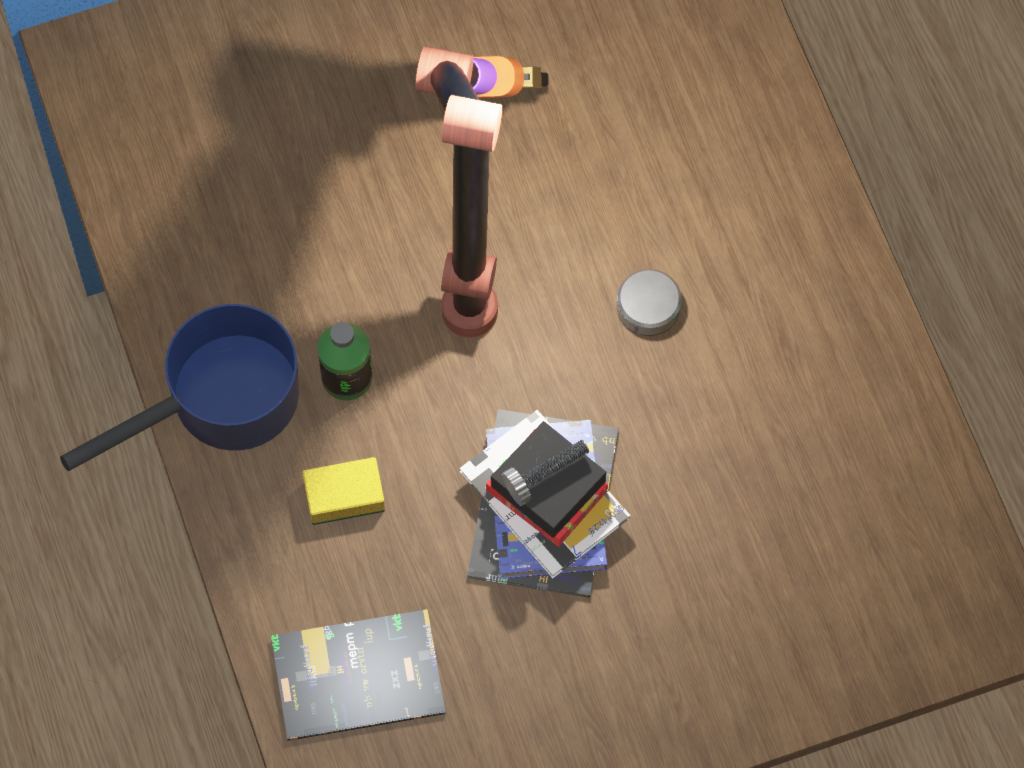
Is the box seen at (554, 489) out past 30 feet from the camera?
Nope
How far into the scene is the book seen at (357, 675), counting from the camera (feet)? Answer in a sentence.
The book seen at (357, 675) lies at roughly 13.4 feet from the camera.
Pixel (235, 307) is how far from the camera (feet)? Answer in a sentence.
The z-distance from the camera to pixel (235, 307) is 13.7 feet.
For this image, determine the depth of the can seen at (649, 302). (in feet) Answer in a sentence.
The distance from the camera to the can seen at (649, 302) is 14.0 feet.
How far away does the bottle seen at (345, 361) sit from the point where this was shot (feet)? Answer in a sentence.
In this image, the depth of the bottle seen at (345, 361) is roughly 13.6 feet.
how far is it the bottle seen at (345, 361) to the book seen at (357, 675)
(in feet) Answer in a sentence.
The estimated distance from the book seen at (357, 675) to the bottle seen at (345, 361) is 1.3 feet.
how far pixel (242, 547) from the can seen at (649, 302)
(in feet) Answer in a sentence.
The distance of pixel (242, 547) from the can seen at (649, 302) is about 2.0 feet.
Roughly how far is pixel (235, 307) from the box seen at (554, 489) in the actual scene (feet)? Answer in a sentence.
Pixel (235, 307) and the box seen at (554, 489) are 1.6 feet apart.
